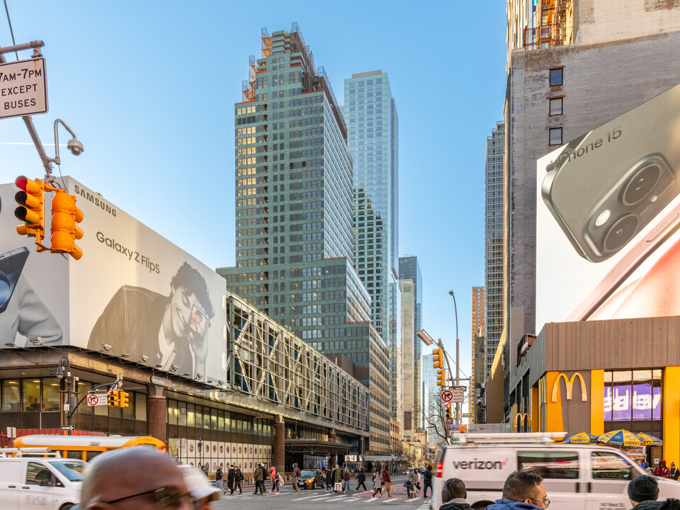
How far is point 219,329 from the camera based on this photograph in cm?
5316

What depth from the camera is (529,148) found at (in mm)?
59098

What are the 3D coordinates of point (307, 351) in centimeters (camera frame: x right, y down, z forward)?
(-404, 1208, 7912)

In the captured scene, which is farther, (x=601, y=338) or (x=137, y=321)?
(x=137, y=321)

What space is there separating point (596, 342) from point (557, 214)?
16.1 m

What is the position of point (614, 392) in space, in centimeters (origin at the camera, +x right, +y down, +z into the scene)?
(1496, 751, 3491)

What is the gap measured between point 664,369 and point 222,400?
34163 mm

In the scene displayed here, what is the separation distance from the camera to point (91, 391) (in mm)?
31104

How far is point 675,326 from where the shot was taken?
34.0 meters

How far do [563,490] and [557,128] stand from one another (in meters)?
50.1

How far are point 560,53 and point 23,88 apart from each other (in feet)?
188

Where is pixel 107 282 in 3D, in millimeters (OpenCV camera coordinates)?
(-14713, 1726, 39741)

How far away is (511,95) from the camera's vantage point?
6176cm

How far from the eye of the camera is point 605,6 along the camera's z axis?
5765 cm

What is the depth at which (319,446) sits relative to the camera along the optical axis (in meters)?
75.8

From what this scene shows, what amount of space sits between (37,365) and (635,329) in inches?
1315

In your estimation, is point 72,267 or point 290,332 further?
point 290,332

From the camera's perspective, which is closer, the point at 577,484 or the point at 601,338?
the point at 577,484

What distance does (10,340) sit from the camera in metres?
35.7

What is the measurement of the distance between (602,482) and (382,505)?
1512cm

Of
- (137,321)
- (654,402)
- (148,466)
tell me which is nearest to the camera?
(148,466)

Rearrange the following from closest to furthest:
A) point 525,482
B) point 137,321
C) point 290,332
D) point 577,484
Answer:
point 525,482, point 577,484, point 137,321, point 290,332

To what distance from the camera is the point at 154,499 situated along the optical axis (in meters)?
1.53
